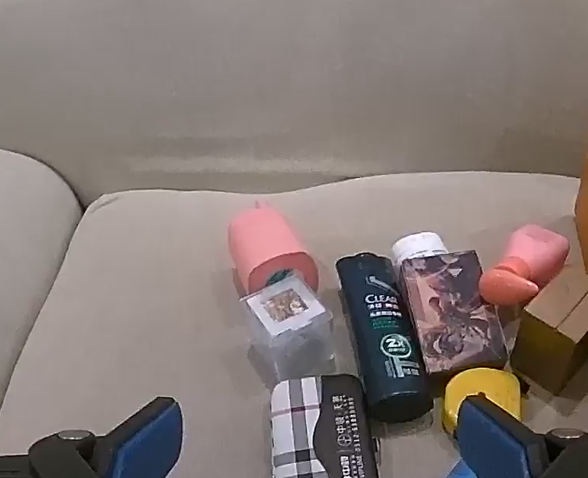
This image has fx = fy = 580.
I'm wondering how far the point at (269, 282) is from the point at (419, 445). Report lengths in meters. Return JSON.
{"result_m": 0.125}
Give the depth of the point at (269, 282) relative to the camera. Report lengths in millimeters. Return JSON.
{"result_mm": 341}
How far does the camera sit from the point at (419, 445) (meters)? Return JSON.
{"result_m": 0.285}
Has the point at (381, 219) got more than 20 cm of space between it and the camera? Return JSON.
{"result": true}
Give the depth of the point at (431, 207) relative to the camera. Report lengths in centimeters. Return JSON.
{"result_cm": 50.3}
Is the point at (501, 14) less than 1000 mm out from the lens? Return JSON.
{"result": true}
